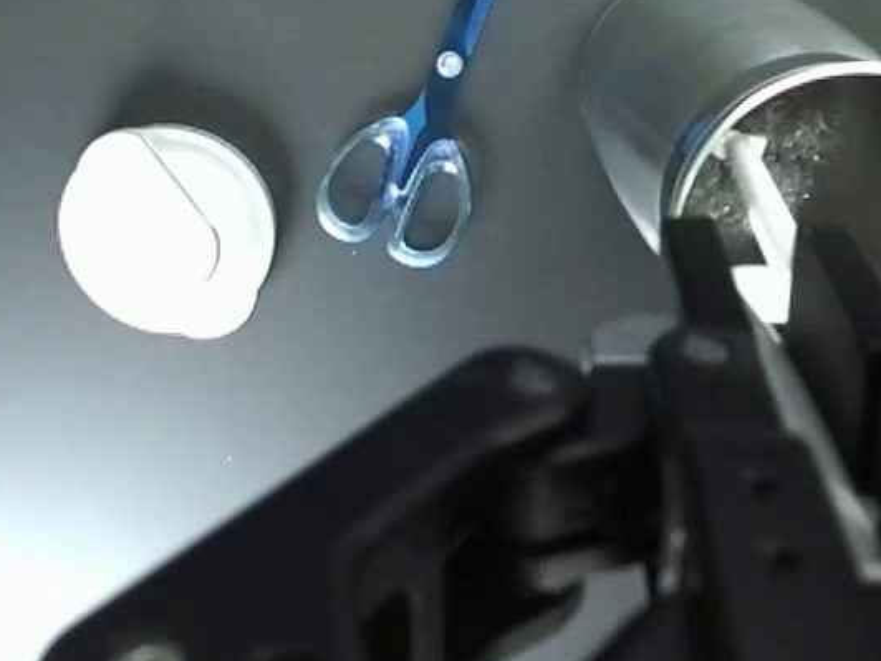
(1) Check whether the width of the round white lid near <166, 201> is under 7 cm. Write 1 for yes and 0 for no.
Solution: 0
